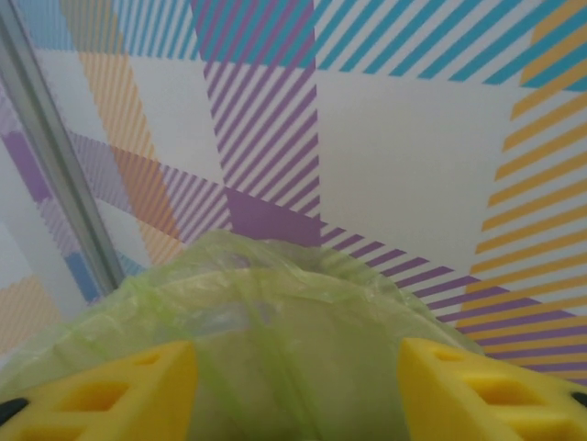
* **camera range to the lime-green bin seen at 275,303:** 246 mm
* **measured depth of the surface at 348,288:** 215 mm
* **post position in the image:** 55,156
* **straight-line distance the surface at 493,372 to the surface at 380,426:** 222 mm
